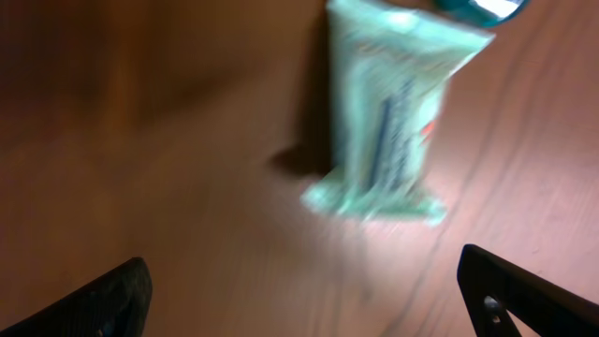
The camera is separated from point (x=431, y=62) by 0.17 m.
The extra depth of point (x=559, y=71) over point (x=359, y=138) is 0.06 m.
The image puts point (x=563, y=149) at a depth of 0.24 m.
The camera is separated from point (x=232, y=177) by 0.19 m.
Point (x=146, y=28) appears at a camera distance of 0.16 m.
The range from the camera to point (x=114, y=236) is 0.19 m.
